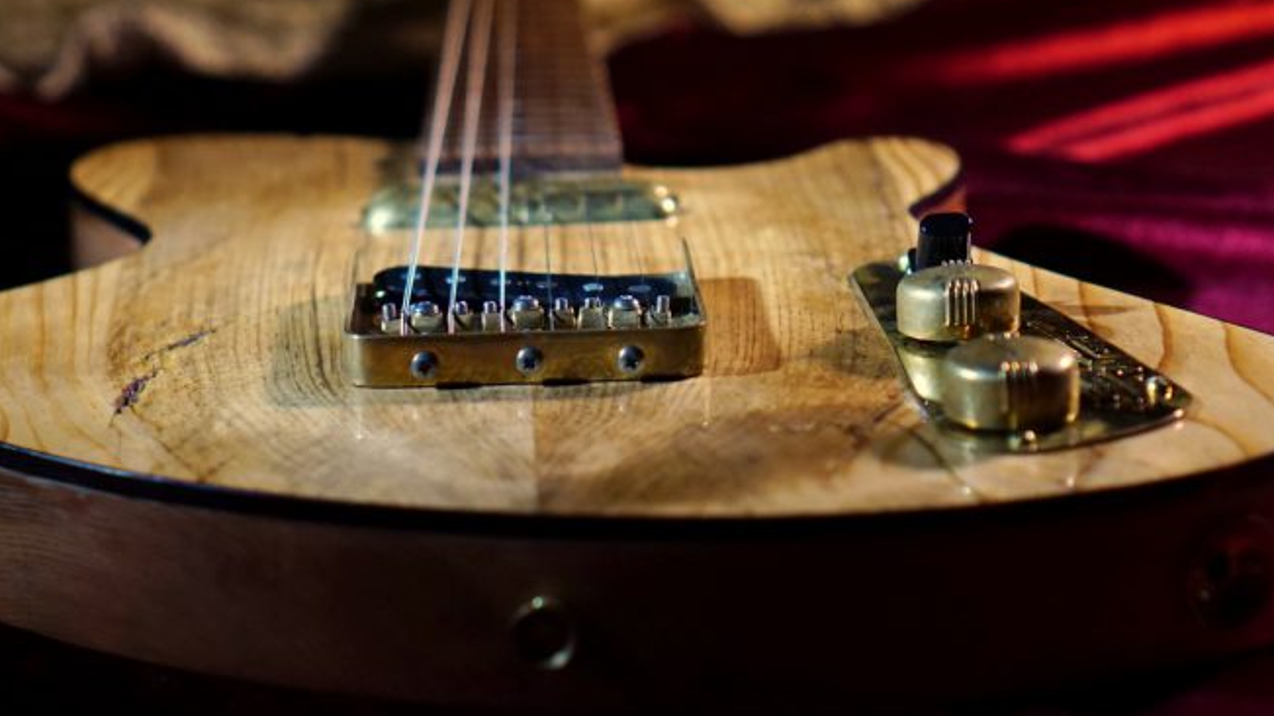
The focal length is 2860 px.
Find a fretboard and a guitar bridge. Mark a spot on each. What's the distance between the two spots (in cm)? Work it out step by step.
Fretboard: at (525, 61), depth ≈ 93.7 cm
Guitar bridge: at (521, 325), depth ≈ 63.7 cm
Difference in the image plane ≈ 9.2 cm
Depth difference = 93.7 - 63.7 = 30.0 cm
Total distance = sqrt(difference in the image plane^2 + depth difference^2) = sqrt(9.2^2 + 30.0^2) = 31.4 cm
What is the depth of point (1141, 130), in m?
0.99
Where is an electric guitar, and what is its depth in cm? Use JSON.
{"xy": [593, 417], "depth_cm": 61.2}
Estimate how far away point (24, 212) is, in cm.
98.5
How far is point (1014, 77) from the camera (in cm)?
104.6
